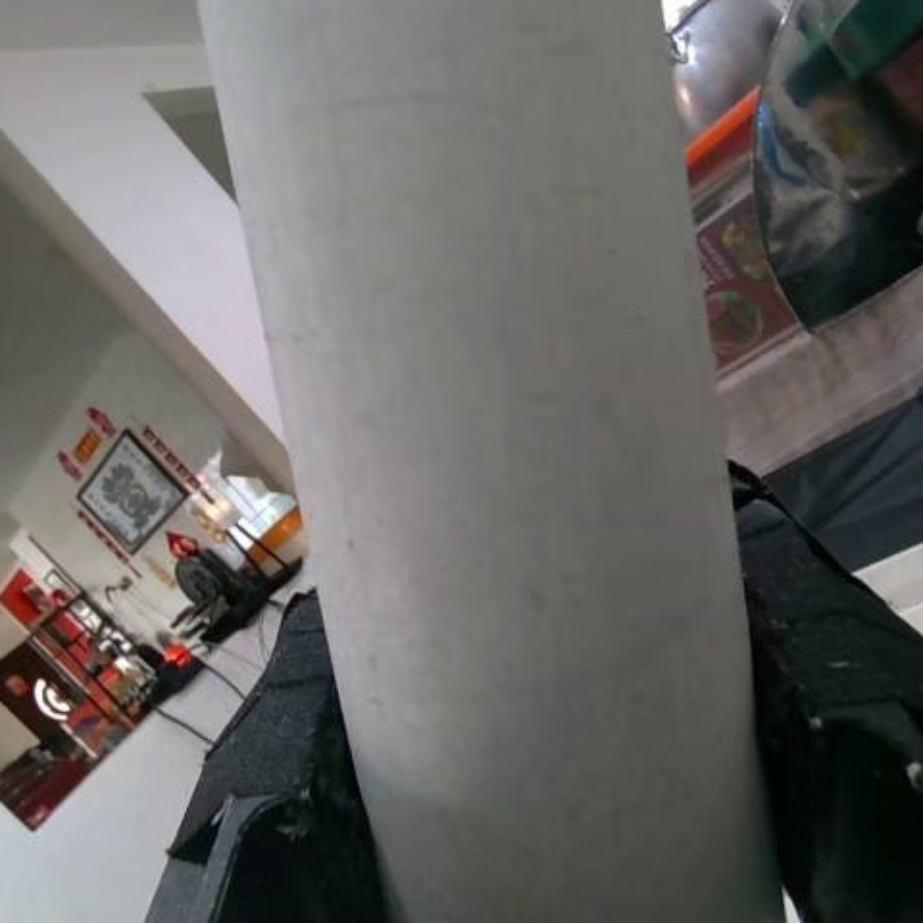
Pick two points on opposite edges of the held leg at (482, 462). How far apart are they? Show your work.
Actual span: about 3.4 cm
Edge pixels: (296, 489), (722, 428)
Span in pixels = sqrt((722 - 296)^2 + (489 - 428)^2) = 430 px
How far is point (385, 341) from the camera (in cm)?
5.5
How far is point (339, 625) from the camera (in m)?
0.062
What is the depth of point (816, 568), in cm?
7.2
